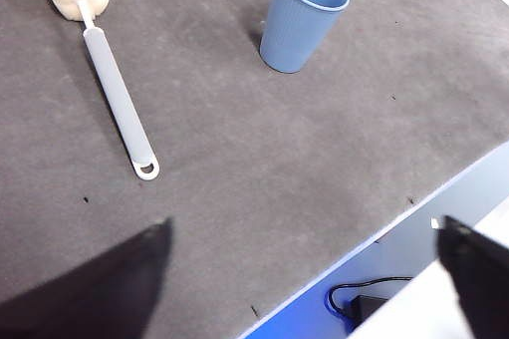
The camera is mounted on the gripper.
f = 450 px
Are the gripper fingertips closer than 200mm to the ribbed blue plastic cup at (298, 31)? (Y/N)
N
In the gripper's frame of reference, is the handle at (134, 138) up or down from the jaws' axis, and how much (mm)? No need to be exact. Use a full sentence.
The TCP, moving up or down in the gripper's frame to center on the handle at (134, 138), needs to go 64mm down.
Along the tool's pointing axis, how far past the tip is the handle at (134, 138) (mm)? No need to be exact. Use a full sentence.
Only counting the approach direction, the handle at (134, 138) is forward of the fingertip plane by 256mm.
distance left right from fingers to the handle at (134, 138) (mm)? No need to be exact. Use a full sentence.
Compared with the fingertips, the handle at (134, 138) sits off to the side by 150mm left.
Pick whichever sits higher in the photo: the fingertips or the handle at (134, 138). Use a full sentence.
The handle at (134, 138) is higher in the photo.
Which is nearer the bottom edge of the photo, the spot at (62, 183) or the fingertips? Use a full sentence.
The fingertips are closer to the bottom edge than the spot at (62, 183).
